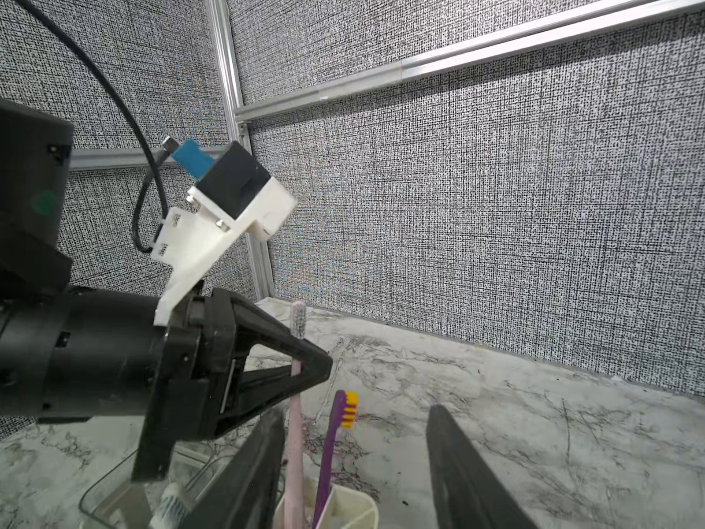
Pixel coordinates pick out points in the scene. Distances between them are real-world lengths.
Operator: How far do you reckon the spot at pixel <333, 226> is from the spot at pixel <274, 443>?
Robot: 64 cm.
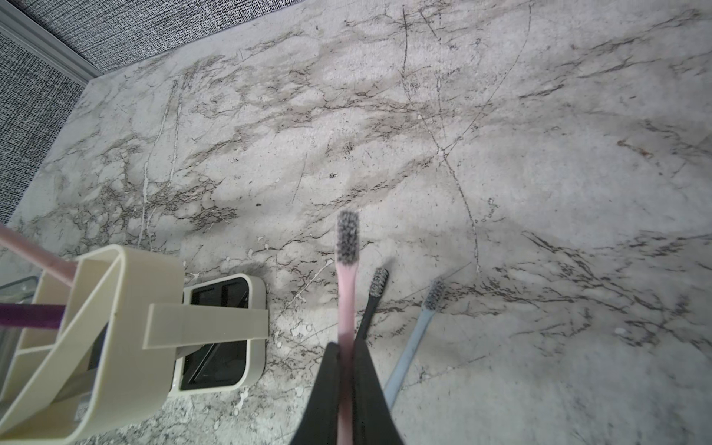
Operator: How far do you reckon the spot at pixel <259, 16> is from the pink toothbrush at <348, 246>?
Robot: 49 cm.
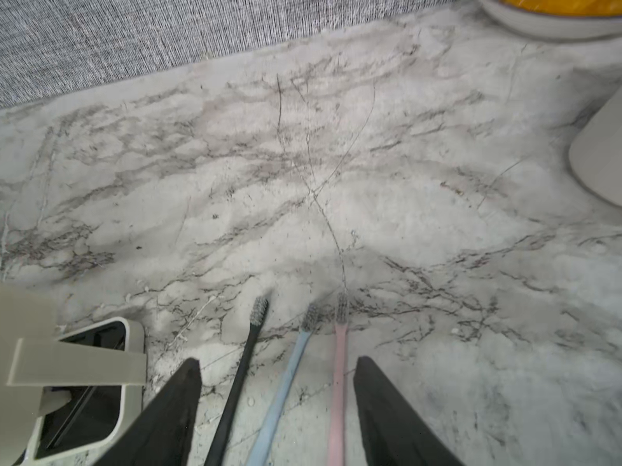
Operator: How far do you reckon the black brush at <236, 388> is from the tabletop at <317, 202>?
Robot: 16 cm.
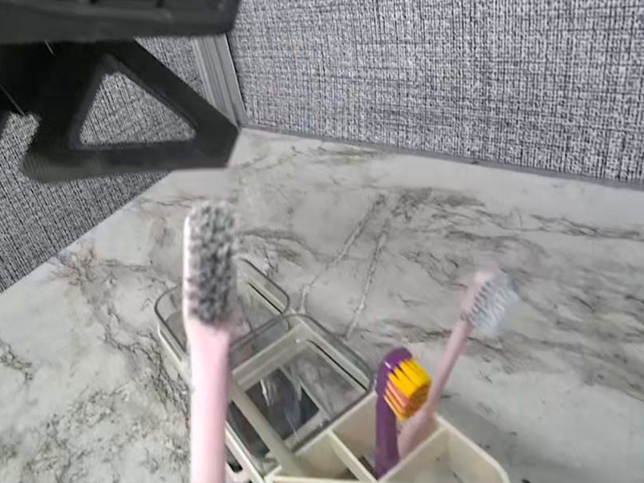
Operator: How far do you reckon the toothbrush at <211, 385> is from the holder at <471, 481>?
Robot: 18 cm.
